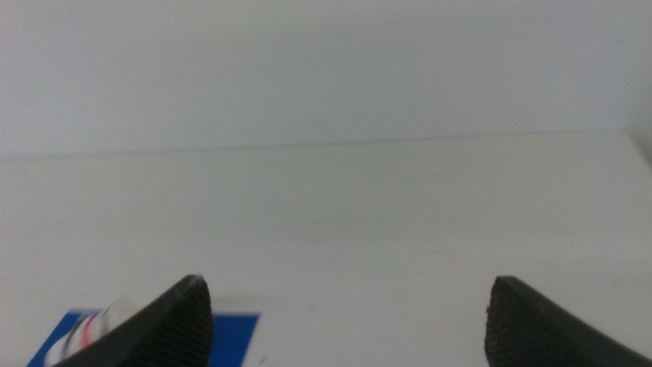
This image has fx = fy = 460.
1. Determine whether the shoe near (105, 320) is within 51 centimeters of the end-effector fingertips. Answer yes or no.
yes
